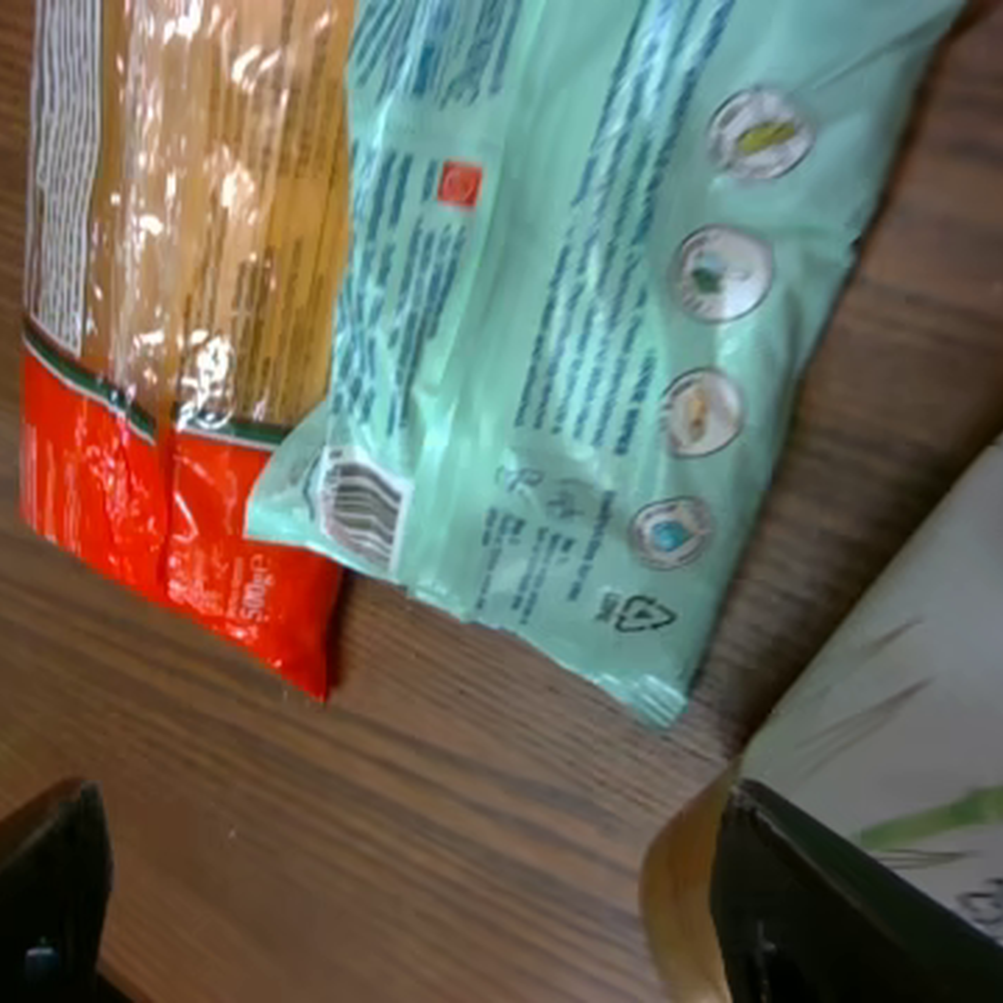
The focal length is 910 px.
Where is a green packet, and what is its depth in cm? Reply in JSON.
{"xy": [622, 154], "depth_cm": 11.2}
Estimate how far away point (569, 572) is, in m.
0.142
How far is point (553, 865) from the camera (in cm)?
19.9
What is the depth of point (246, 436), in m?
0.166
